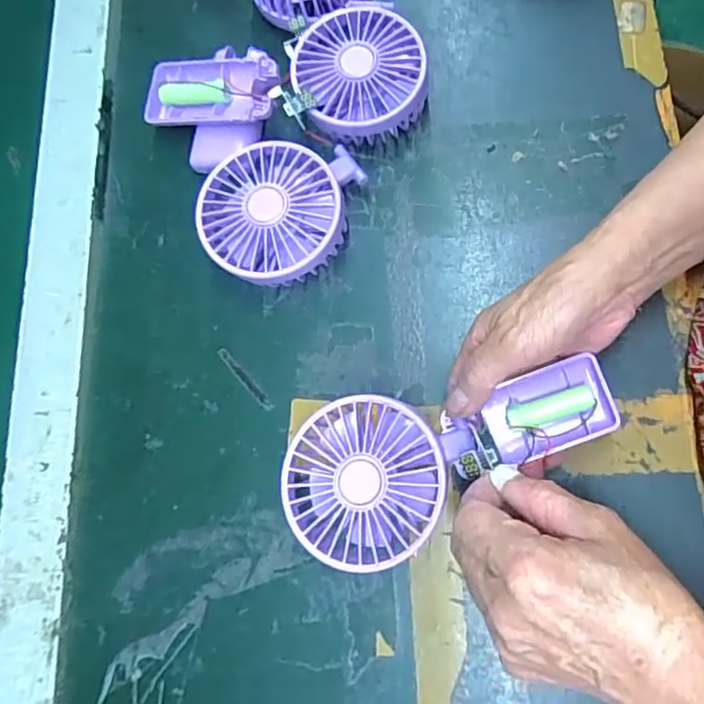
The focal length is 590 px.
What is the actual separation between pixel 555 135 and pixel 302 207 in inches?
7.01

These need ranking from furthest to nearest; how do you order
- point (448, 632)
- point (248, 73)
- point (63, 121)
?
point (63, 121), point (248, 73), point (448, 632)

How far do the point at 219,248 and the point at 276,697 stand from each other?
0.252 m

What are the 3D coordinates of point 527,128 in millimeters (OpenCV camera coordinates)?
(120, -154, 375)

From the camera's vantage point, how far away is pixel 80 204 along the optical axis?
42.1 cm

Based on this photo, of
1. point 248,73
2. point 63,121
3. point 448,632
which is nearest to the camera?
point 448,632

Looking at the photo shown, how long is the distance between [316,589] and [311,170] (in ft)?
0.807

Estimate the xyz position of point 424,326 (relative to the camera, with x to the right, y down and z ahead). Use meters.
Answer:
(0.047, -0.018, 0.374)

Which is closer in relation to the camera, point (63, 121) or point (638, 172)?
point (638, 172)

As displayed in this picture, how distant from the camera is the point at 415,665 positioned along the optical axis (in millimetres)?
350

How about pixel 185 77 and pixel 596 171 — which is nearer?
pixel 596 171

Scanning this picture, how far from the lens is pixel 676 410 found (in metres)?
0.336

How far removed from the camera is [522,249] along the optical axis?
365mm

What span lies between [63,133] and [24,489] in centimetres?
23.3

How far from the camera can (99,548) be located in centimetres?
39.5

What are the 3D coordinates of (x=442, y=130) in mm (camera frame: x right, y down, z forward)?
(62, -153, 385)

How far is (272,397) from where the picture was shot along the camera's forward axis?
15.25 inches

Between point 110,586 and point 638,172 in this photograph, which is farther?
point 110,586

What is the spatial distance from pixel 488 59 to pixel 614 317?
0.710 feet

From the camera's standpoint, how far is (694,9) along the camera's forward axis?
1.155 meters

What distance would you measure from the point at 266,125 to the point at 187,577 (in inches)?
11.01

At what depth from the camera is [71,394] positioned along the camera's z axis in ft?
1.331

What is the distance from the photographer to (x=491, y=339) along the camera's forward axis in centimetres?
29.8
